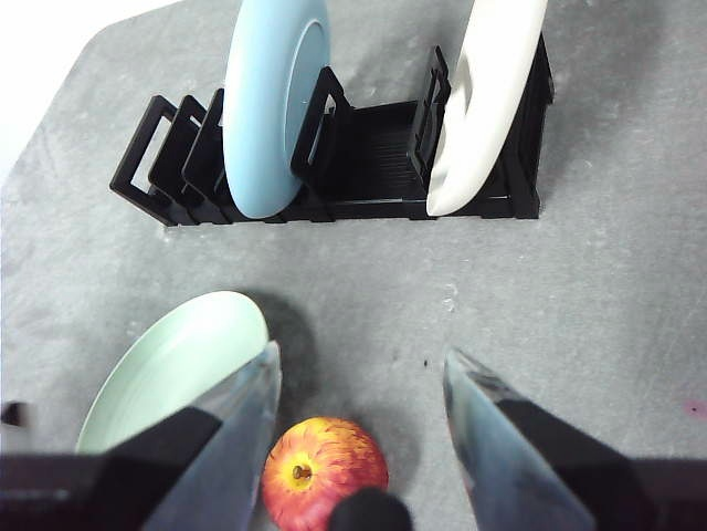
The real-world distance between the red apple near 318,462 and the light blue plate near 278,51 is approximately 25.2 cm.
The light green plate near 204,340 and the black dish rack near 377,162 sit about 22.5 cm from each other.
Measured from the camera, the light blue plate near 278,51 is 31.6 cm away.
